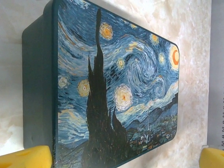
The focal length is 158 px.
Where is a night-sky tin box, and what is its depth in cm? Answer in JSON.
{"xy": [119, 92], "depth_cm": 13.5}
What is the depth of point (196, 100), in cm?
49.9
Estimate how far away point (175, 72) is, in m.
0.212
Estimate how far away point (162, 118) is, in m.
0.192
